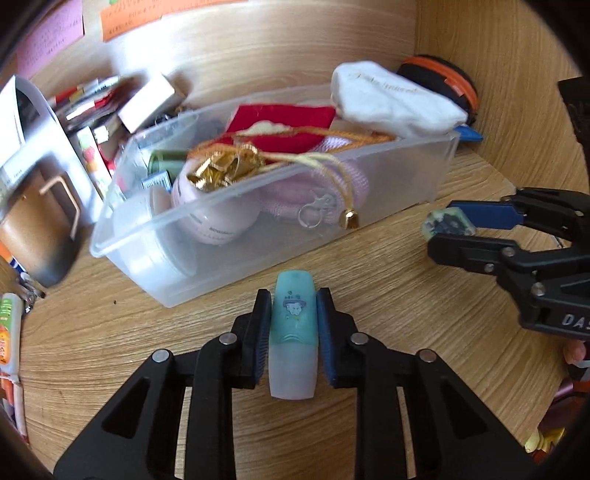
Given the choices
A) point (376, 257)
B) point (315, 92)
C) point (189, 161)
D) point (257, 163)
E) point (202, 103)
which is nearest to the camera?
point (257, 163)

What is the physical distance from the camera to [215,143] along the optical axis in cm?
12.2

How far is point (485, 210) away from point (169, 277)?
0.661 feet

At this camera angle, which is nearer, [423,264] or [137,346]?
[137,346]

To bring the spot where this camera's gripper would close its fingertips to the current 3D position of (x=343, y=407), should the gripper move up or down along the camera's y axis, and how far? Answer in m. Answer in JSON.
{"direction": "down", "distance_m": 0.054}

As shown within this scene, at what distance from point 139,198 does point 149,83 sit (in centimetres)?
17.6

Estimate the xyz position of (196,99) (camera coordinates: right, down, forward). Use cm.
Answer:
(-14.1, -19.9, 25.8)

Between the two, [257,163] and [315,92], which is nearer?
[257,163]

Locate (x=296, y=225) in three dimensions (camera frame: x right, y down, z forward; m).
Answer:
(0.001, -0.008, 0.131)

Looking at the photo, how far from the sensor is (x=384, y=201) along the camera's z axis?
0.519 feet

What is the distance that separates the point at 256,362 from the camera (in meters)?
0.07

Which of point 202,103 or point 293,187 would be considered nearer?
point 293,187

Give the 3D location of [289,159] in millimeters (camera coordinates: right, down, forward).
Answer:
(-3, -37, 102)

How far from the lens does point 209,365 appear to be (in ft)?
0.20

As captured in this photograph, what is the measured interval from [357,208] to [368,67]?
0.397ft

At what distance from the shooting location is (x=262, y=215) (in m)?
0.11

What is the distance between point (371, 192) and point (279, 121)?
0.08 metres

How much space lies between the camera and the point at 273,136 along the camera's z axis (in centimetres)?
11.3

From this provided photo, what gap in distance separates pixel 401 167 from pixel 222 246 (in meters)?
0.12

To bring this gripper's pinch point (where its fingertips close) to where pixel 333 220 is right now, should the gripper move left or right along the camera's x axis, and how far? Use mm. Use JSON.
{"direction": "right", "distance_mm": 25}

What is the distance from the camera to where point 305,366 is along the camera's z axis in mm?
97

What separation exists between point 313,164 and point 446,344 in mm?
133

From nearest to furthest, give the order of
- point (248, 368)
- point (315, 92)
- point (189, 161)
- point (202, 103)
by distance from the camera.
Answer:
point (248, 368), point (189, 161), point (315, 92), point (202, 103)

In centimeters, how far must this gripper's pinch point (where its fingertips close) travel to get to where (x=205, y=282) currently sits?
5.6

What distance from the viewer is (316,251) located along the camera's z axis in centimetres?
16.1

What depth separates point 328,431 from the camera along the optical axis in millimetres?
85

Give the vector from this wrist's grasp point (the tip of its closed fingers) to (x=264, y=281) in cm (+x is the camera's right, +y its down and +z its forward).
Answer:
(-2.0, -0.6, 1.6)
